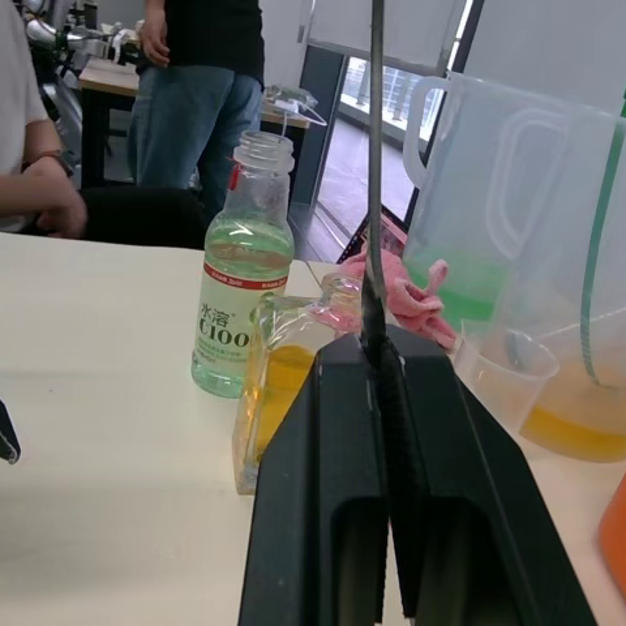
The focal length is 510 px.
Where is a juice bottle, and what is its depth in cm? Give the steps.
Position in the image: (248, 248)
Edge pixels: (210, 391), (278, 137)
Size in the image = √((278 − 210)² + (391 − 137)²) = 263 px
True size ≈ 19.8 cm
Depth = focal length × true size / size in the image = 510 × 19.8 / 263 = 38.4 cm
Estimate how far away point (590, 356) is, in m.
0.434
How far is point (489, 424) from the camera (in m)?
0.069
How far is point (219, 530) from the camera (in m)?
0.295
